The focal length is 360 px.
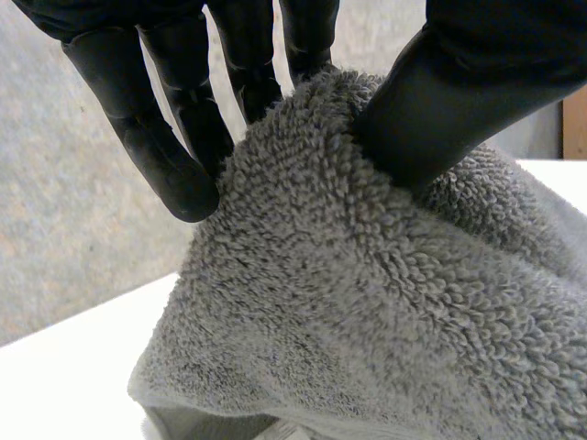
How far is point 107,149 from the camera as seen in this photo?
594 millimetres

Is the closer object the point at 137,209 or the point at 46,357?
the point at 46,357

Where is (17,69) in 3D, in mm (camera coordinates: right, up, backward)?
(-404, 225, -522)

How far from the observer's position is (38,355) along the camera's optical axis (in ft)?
1.681

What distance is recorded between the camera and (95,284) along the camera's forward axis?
62.0 cm

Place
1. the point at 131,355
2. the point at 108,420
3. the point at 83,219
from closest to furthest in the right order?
1. the point at 108,420
2. the point at 131,355
3. the point at 83,219

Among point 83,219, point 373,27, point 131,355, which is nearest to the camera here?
point 131,355

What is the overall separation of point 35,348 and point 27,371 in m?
0.063

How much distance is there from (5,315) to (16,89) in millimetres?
351

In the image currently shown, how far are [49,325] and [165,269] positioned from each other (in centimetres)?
20.2

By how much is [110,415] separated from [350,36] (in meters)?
0.790

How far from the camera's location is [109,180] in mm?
603

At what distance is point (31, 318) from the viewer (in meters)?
0.584

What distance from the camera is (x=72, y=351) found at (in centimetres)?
49.8

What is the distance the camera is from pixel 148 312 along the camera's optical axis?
1.824ft

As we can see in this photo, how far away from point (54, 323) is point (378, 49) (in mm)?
844

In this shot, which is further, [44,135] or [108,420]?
[44,135]

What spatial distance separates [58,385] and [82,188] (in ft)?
0.997

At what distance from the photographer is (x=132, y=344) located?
0.478 metres

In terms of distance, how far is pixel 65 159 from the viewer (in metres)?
0.568

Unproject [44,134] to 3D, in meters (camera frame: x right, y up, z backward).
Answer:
(-0.385, 0.137, -0.550)

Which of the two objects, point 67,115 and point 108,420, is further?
point 67,115

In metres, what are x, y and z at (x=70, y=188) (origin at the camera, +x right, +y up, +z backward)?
(-0.363, 0.056, -0.578)
